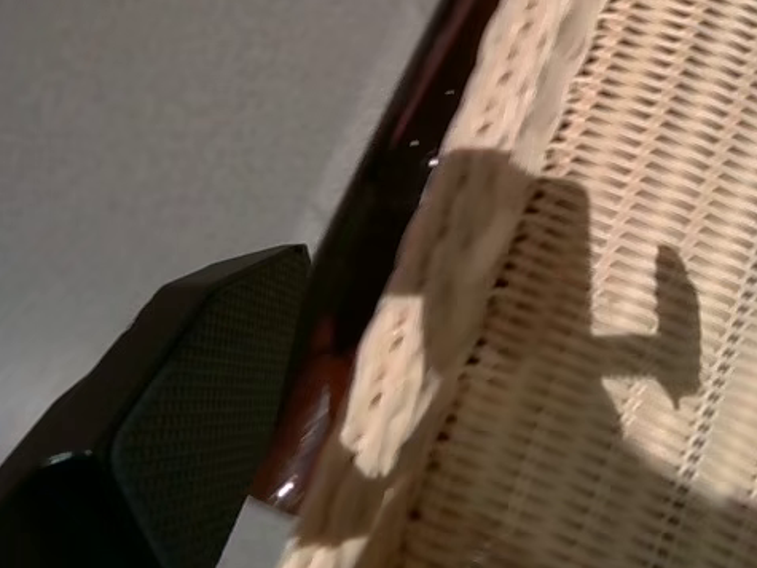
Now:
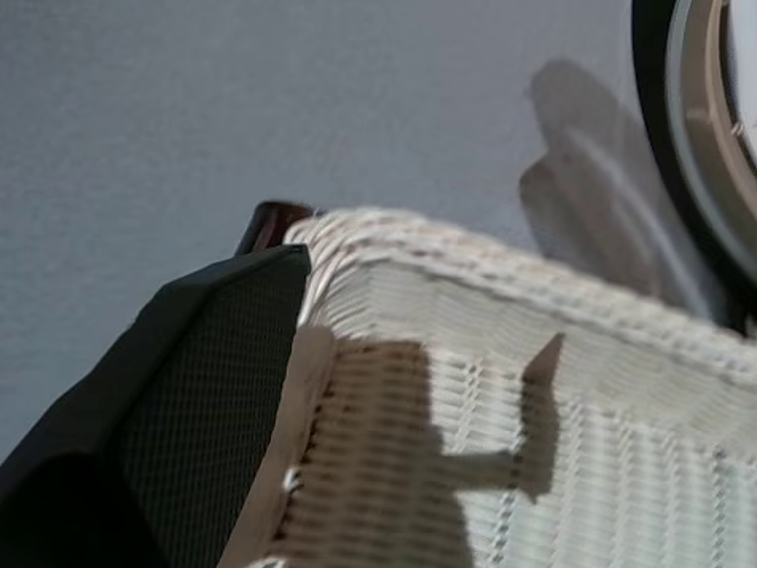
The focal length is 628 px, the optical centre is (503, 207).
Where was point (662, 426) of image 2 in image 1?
out of view
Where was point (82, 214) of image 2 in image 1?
out of view
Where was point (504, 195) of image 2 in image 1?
out of view
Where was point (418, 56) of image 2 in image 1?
out of view
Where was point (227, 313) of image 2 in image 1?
on the gripper
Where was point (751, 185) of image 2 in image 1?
out of view
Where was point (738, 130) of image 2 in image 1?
out of view
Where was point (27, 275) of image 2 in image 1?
out of view
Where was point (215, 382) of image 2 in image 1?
on the gripper
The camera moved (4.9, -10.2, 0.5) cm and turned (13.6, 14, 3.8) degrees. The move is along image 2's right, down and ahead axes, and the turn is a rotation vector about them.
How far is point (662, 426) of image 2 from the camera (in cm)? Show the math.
In image 1: out of view, so can't triangulate
Depth ~ 26.8 cm
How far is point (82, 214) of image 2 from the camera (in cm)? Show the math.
In image 1: out of view, so can't triangulate
Depth ~ 55.3 cm
